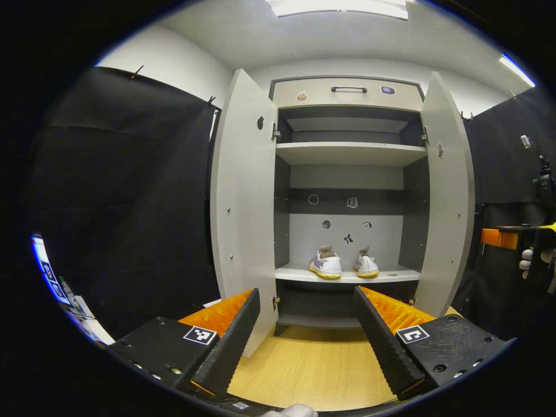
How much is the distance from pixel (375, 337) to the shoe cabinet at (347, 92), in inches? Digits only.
24.8
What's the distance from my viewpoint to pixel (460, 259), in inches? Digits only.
8.6
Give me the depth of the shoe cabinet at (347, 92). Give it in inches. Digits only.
17.2
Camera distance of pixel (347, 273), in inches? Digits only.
20.8
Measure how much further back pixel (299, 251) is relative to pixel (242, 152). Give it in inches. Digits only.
16.6
